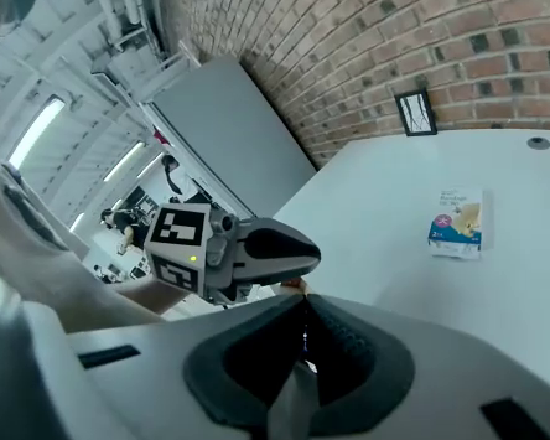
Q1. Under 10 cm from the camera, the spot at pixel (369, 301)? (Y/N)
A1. N

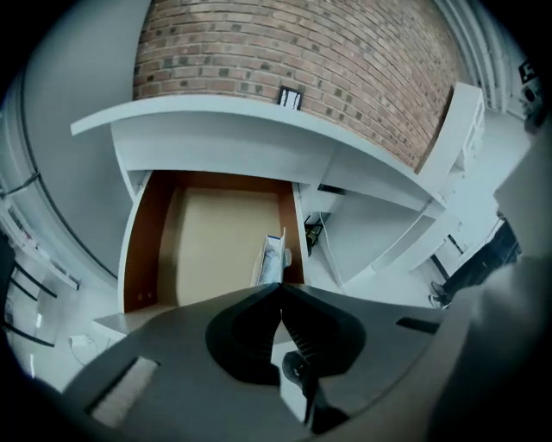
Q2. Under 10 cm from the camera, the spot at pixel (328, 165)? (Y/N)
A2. N

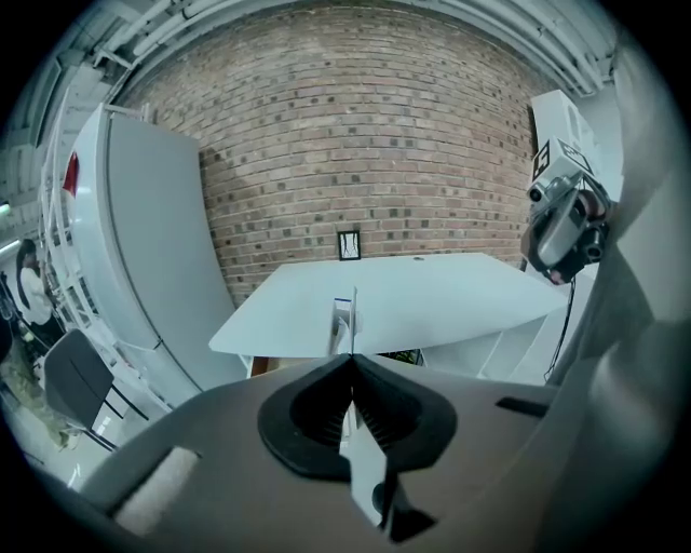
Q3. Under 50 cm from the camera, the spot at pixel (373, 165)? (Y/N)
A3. N

